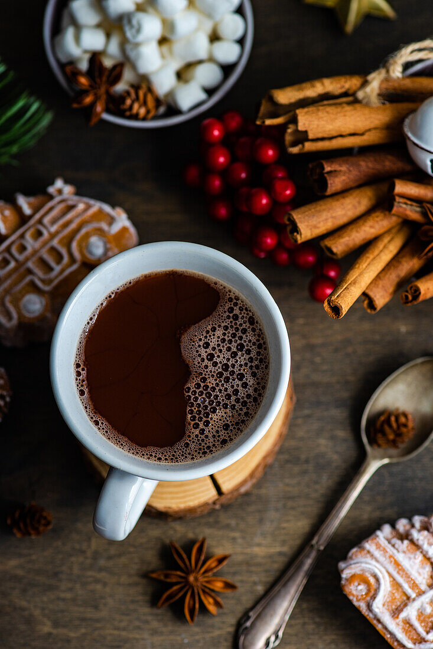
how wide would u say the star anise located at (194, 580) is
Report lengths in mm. 37 millimeters
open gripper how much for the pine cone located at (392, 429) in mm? 17 millimeters
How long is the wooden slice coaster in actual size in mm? 86 millimeters
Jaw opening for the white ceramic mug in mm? 88 millimeters
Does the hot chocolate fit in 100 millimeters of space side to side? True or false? true
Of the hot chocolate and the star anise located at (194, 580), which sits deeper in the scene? the star anise
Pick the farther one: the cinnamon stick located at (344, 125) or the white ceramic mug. the cinnamon stick
